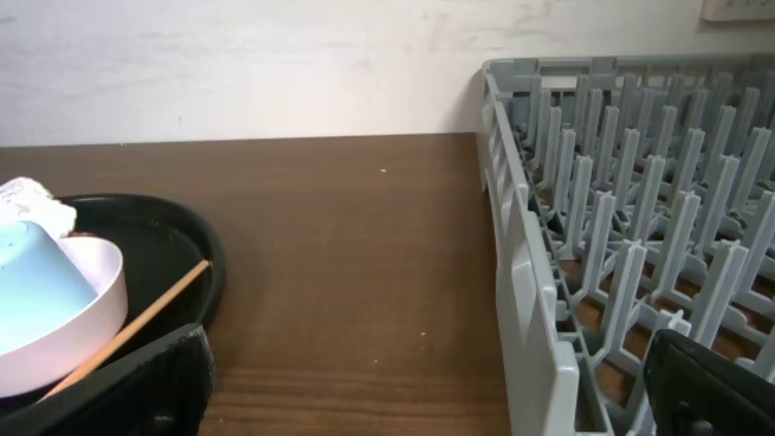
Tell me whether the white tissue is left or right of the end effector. Left.
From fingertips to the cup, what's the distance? 331 millimetres.
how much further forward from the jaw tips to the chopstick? 203 millimetres.
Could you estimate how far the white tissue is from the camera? 316 millimetres.
